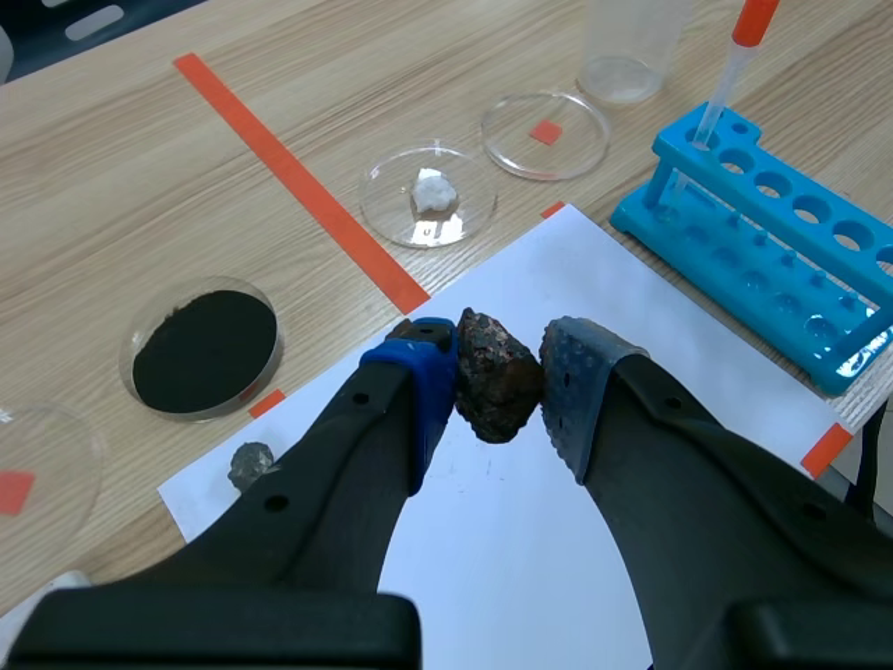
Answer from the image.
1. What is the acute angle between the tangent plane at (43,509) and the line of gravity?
~90°
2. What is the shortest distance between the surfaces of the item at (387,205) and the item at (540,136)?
~1.3 cm
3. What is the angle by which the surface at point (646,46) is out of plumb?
~2°
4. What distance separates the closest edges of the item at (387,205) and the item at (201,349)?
~8.2 cm
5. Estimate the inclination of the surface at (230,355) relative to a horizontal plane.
~2°
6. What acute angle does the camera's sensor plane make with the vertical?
~60°
